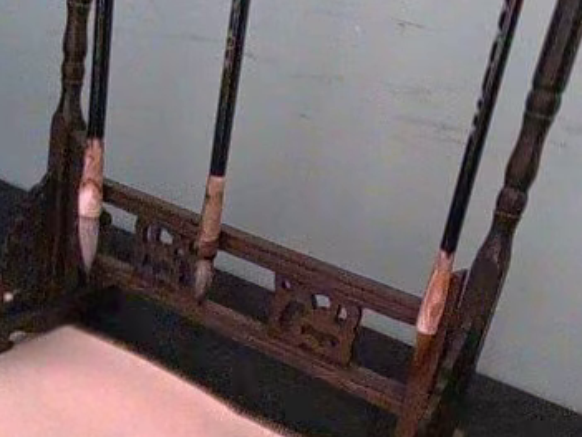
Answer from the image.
the spot at pixel 576,369 range from camera ... 41.8 centimeters
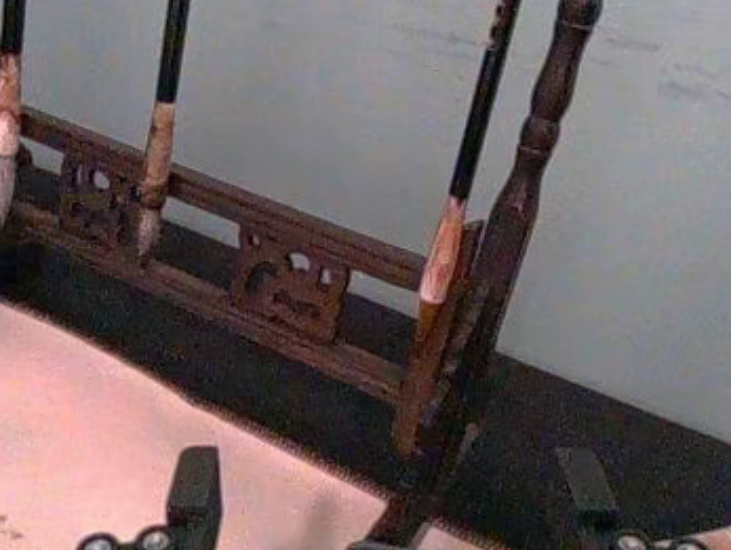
the spot at pixel 331,523 range from camera ... 32.4 centimeters
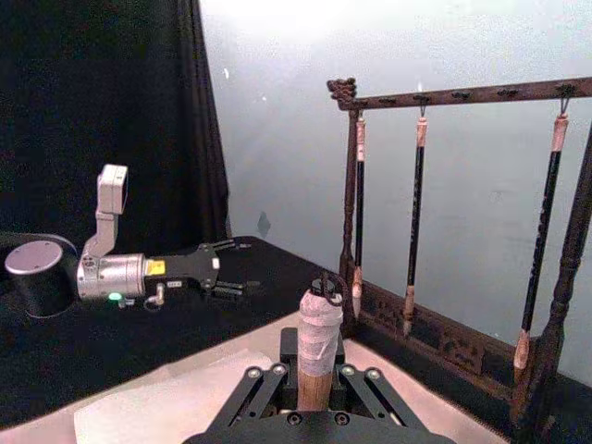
the brush near 319,343 range from camera ... 12.0 centimeters
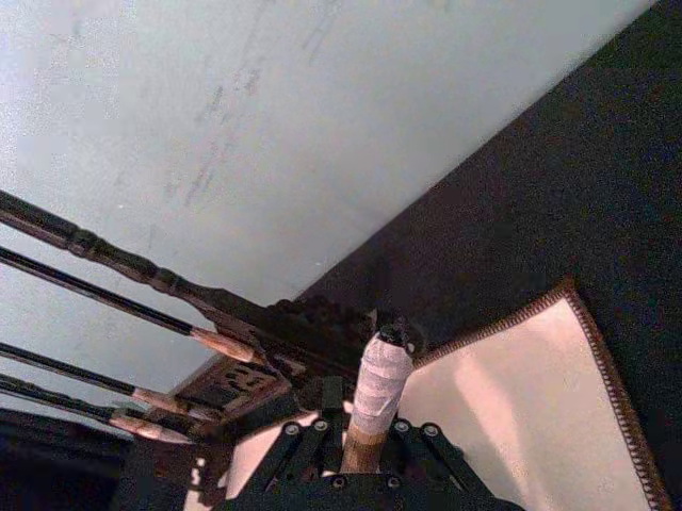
the brush near 375,384 range from camera ... 13.1 centimeters
